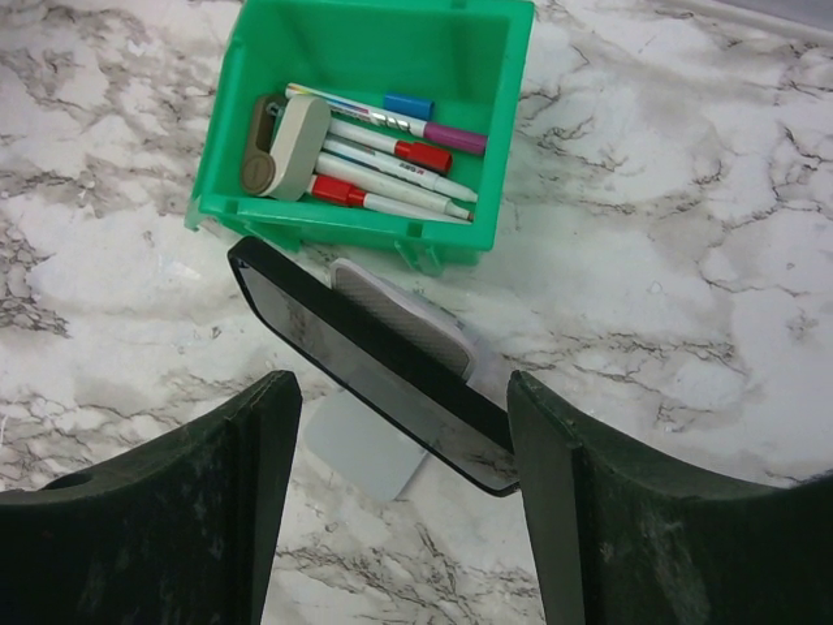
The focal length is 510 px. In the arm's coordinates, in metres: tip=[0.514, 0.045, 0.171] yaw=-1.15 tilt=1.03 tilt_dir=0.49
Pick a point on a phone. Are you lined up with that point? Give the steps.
Phone: pixel (388, 374)
Going straight down, the gripper lands at: (416, 386)
Offset right in the image: about -0.011 m
Offset up in the image: about 0.005 m
Image right, in the arm's axes = (cos(yaw), sin(yaw)) = (cos(-1.15), sin(-1.15)) = (0.408, -0.913)
Image up, in the arm's axes = (-sin(yaw), cos(yaw)) = (0.913, 0.408)
Move = offset right * image right + offset up * image up = -0.011 * (0.408, -0.913) + 0.005 * (0.913, 0.408) = (0.000, 0.012) m
Goal = tip + move = (0.514, 0.045) + (0.000, 0.012) = (0.514, 0.057) m
Length of the move = sqrt(0.000^2 + 0.012^2) = 0.012 m
Lined up (within 0.02 m)? 0.012 < 0.02, so yes
